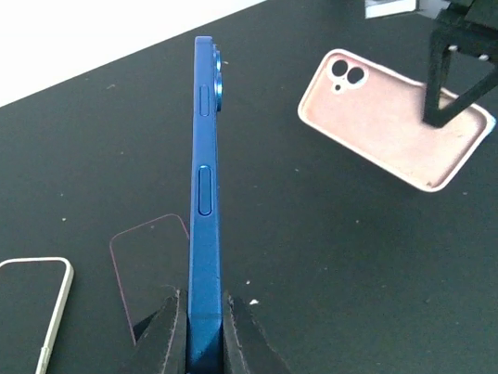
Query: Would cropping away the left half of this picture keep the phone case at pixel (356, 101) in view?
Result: Yes.
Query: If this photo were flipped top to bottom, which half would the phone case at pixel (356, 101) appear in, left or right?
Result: Right.
